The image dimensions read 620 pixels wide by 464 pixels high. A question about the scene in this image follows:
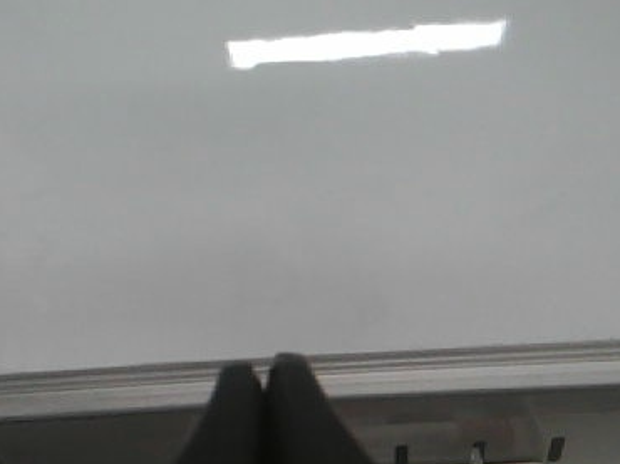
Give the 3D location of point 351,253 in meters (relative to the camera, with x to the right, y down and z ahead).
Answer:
(0.016, 0.008, 0.321)

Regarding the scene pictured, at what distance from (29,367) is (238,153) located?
12.3cm

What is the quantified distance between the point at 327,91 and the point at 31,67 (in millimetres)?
111

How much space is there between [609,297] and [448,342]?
0.209 ft

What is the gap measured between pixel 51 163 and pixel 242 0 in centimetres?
9.6

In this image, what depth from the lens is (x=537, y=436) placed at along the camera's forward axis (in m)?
0.43

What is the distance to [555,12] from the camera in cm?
29.4

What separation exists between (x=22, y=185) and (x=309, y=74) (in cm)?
11.8

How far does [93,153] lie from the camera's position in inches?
12.15

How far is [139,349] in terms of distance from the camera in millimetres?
329

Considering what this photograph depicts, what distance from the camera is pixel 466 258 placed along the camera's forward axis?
0.32 metres

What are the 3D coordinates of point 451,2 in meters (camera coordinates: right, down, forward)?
(0.050, -0.082, 0.293)

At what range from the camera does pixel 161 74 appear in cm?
30.0

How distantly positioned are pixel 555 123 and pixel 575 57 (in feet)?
0.08

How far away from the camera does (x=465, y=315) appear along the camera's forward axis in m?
0.33

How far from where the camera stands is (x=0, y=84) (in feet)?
0.99

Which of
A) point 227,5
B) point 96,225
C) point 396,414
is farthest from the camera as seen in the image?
point 396,414

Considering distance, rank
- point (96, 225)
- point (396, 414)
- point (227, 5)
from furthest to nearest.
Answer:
point (396, 414)
point (96, 225)
point (227, 5)

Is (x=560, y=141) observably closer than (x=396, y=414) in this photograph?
Yes

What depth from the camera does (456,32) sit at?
0.30 metres

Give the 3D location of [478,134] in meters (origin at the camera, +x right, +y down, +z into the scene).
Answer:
(0.062, -0.036, 0.308)

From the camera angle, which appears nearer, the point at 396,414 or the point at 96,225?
the point at 96,225

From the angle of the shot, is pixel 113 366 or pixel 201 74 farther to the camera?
pixel 113 366
